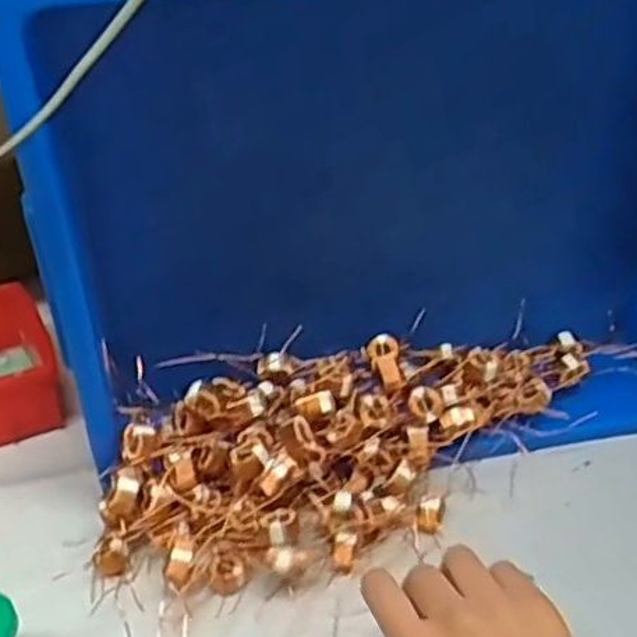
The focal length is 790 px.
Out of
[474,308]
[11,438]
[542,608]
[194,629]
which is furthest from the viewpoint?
[474,308]

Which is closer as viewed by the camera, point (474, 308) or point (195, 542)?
point (195, 542)

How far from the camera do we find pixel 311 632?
1.436 feet

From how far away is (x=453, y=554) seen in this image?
0.372 m

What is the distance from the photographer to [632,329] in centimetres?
58.8

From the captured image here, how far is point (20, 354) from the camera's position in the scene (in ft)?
2.157

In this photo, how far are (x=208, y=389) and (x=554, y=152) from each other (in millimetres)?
299

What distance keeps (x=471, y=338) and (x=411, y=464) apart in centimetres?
16.3

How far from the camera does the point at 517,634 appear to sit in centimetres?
32.1

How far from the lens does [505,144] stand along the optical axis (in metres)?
0.587

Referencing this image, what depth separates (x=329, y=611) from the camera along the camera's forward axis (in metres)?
0.445

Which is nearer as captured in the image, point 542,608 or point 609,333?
point 542,608

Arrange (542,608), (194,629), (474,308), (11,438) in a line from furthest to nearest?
(474,308), (11,438), (194,629), (542,608)

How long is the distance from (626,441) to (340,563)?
238 millimetres

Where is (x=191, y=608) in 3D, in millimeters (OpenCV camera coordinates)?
(-74, 169, 437)

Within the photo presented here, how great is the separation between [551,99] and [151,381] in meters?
0.333

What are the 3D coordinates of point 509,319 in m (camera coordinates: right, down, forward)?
(0.145, 0.004, 0.619)

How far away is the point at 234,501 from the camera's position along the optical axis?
476 millimetres

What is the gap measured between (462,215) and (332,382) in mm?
191

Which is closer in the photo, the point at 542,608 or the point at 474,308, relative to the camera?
the point at 542,608

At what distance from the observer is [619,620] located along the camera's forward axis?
49.9 cm

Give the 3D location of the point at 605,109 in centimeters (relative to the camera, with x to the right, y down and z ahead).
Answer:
(18.8, -13.4, 55.4)

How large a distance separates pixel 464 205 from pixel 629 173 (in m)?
0.115
